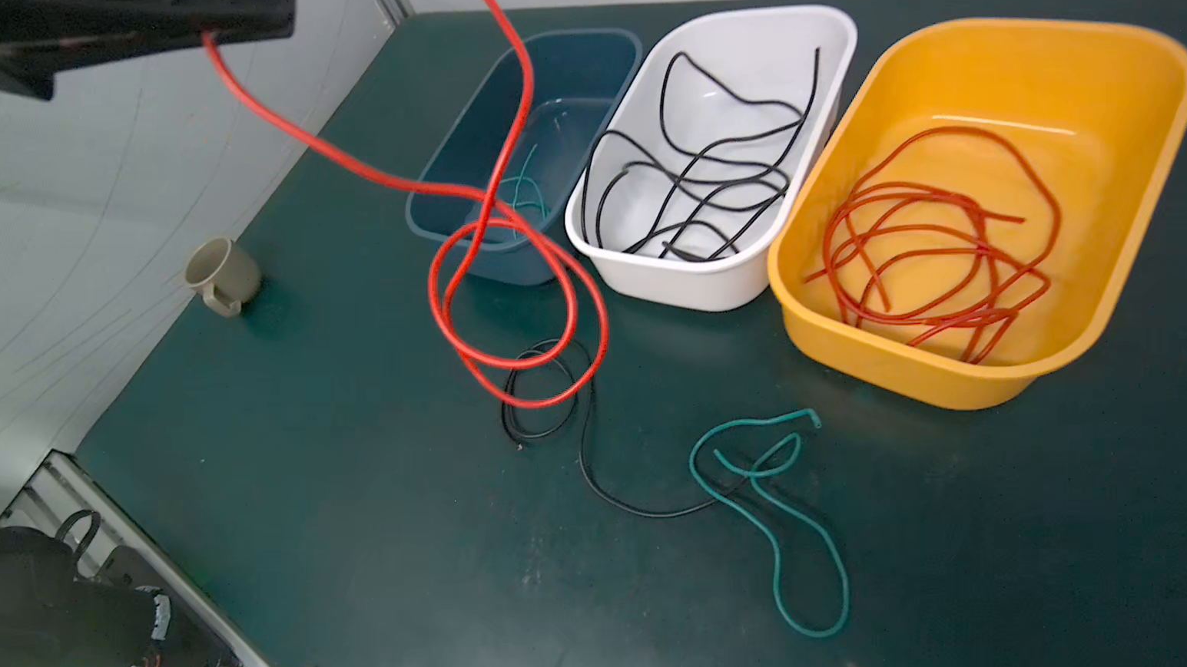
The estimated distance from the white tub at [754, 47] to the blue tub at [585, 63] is 164 millimetres.
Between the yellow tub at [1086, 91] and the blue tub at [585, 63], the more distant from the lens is the blue tub.
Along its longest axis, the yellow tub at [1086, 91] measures 246 millimetres.
